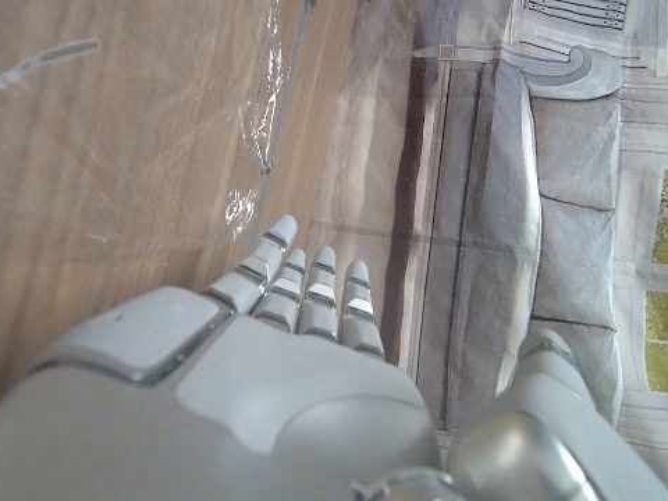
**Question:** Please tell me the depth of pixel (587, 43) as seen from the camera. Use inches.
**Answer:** ~21.4 in

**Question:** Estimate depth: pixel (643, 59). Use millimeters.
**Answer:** ~536 mm

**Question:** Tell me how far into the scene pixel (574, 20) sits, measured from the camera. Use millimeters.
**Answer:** ~544 mm

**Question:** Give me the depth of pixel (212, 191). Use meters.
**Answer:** ~0.201 m

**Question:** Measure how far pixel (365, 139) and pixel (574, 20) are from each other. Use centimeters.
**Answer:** ~41.2 cm

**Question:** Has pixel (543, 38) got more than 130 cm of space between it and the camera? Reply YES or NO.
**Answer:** NO

